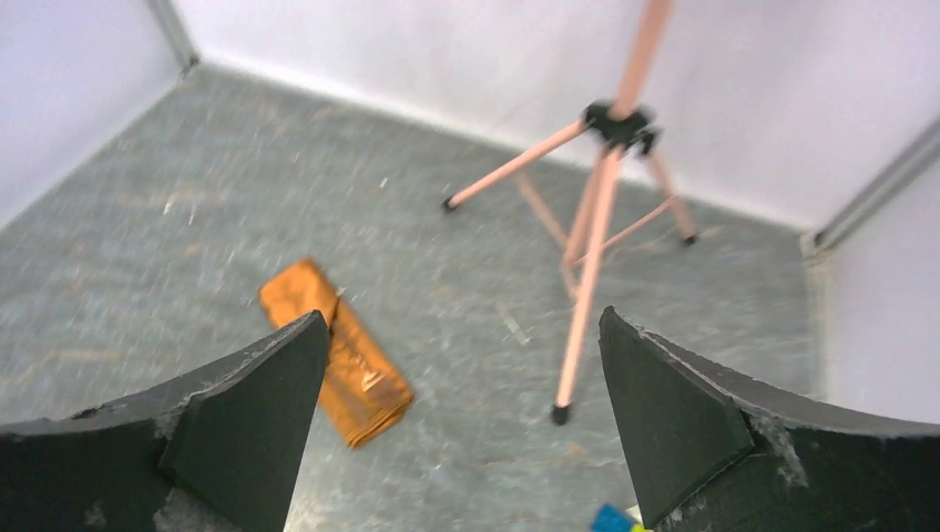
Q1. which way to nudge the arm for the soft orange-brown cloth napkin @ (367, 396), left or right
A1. left

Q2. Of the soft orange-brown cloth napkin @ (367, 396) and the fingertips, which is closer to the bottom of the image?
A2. the soft orange-brown cloth napkin @ (367, 396)

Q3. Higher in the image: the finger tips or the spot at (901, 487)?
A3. the finger tips

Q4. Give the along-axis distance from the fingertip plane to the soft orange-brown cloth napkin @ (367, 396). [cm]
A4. 15 centimetres

